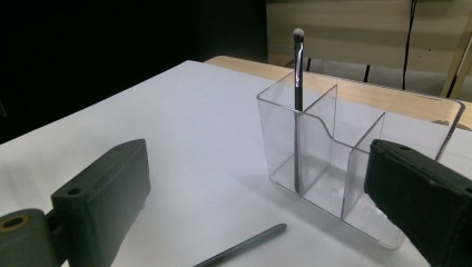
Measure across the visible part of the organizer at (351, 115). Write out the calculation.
Real size ≈ 11.3 cm
Opposite edges: (313, 204), (368, 86)
Size in the image = sqrt((368 - 313)^2 + (204 - 86)^2) = 130 px
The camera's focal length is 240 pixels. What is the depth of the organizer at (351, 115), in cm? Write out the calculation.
Depth = focal length * real size / size in the image = 240 * 11.3 / 130 = 20.9 cm
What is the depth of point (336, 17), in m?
1.33
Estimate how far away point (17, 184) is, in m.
0.33
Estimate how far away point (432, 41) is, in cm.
111.0
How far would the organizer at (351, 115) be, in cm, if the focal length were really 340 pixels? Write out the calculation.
Depth = focal length * real size / size in the image = 340 * 11.3 / 130 = 29.6 cm
